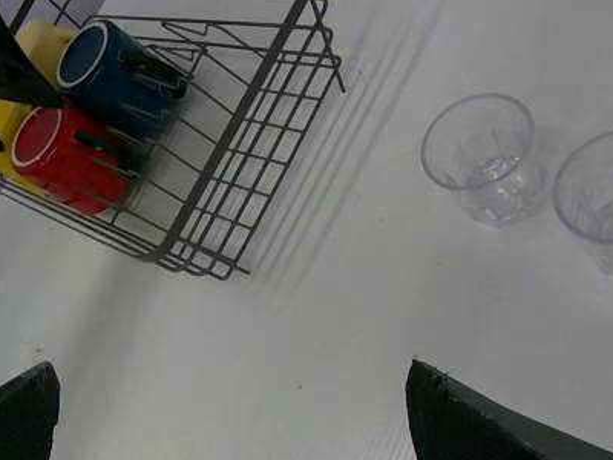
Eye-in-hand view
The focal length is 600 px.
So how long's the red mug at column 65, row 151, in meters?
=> Roughly 0.11 meters at its longest.
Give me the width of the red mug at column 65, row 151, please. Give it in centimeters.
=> About 8 centimeters, judging by the image.
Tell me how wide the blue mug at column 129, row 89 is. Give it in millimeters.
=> 78 millimeters, roughly.
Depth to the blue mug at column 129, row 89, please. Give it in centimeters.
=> The camera is 56 centimeters from the blue mug at column 129, row 89.
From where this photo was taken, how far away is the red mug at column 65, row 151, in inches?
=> It's roughly 21 inches from the lens.
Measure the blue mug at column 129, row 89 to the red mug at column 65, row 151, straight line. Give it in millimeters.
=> Just about 85 millimeters.
